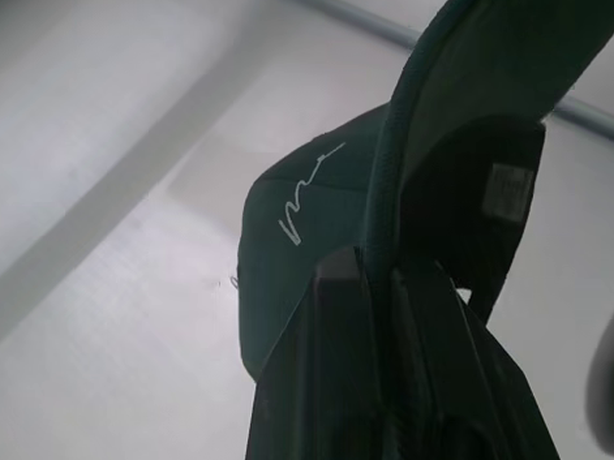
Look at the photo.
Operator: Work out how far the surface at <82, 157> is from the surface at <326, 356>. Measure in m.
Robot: About 0.872 m apart.
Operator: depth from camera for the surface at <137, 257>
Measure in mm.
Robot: 781 mm or so.
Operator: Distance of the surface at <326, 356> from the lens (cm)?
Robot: Estimated at 6.7 cm.
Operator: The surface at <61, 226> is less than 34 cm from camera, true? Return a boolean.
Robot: False
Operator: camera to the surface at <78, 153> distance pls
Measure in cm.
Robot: I'd estimate 84.9 cm.
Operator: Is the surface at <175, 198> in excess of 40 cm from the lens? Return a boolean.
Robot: True
